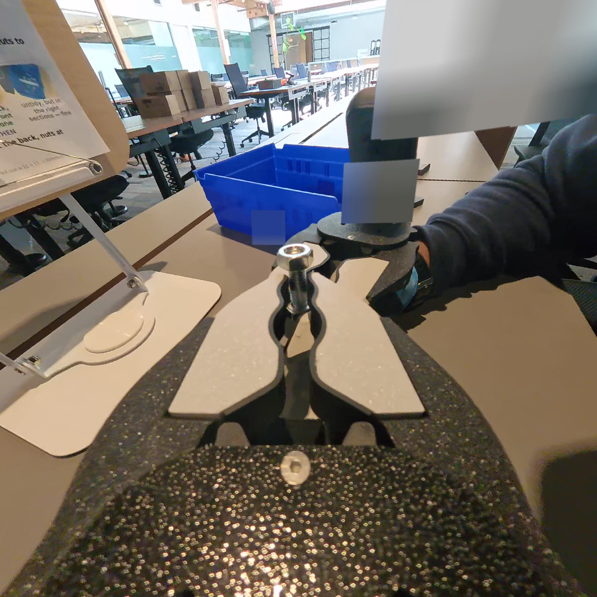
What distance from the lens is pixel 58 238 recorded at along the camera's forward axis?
6.877ft

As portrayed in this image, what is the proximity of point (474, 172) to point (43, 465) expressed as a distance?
0.862m

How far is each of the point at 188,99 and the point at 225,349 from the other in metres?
2.980

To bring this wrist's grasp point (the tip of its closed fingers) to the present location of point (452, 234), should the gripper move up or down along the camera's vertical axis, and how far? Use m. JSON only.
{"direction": "up", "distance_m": 0.057}

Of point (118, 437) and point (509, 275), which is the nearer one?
point (118, 437)

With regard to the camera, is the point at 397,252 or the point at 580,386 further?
the point at 580,386

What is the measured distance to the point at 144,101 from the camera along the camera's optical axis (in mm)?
2059

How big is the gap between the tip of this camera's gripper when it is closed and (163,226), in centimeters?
48.5

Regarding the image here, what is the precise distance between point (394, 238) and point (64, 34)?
376 mm

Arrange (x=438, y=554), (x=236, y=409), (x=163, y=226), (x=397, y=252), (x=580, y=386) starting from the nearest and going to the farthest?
1. (x=438, y=554)
2. (x=236, y=409)
3. (x=397, y=252)
4. (x=580, y=386)
5. (x=163, y=226)

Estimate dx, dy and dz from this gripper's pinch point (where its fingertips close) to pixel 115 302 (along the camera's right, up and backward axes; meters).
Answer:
(-0.246, -0.017, -0.194)

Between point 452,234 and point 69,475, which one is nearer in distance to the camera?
point 69,475

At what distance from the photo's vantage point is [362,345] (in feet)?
0.269

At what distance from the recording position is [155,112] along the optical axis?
2.096 metres

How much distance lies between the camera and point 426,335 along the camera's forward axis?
26.6cm

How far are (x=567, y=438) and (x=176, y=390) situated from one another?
0.274 meters

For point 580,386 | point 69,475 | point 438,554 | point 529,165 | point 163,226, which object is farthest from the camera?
point 163,226

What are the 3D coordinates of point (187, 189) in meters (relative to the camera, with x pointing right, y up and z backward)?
(-0.297, 0.292, -0.673)

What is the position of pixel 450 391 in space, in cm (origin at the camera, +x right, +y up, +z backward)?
(4.1, -2.5, -6.8)

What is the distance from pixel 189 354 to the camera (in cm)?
7.9

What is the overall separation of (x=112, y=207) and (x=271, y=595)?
3316 mm

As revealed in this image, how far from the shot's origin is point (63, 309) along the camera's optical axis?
1.127ft

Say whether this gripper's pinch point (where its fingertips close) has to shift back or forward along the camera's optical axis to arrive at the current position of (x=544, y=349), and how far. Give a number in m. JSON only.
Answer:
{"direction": "forward", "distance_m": 0.100}

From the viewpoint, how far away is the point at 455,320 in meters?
0.278

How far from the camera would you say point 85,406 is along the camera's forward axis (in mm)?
232

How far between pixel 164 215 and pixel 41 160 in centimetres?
32.9

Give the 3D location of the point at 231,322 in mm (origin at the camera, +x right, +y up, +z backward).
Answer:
(-25, -9, -92)
